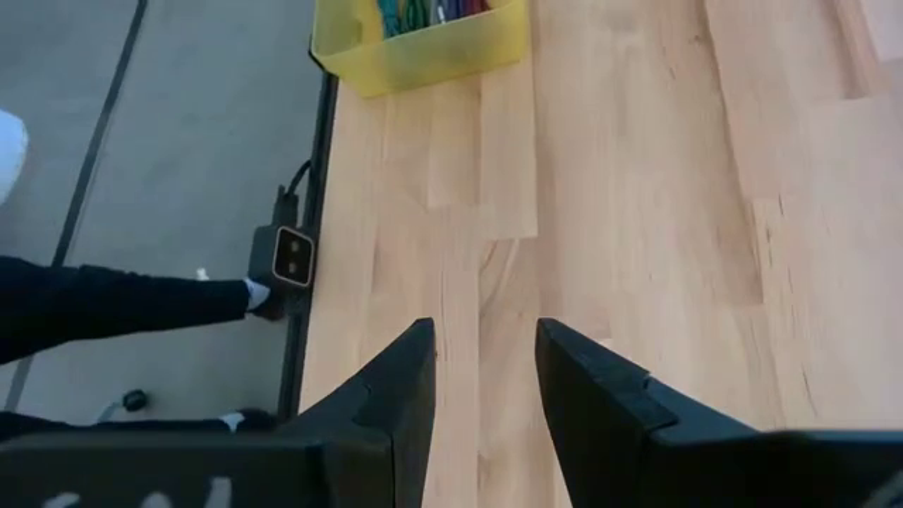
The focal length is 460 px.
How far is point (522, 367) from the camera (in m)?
0.32
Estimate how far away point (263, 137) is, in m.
1.65
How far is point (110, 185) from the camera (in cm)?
185.2
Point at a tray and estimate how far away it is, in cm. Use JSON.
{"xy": [409, 64], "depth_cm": 40.1}
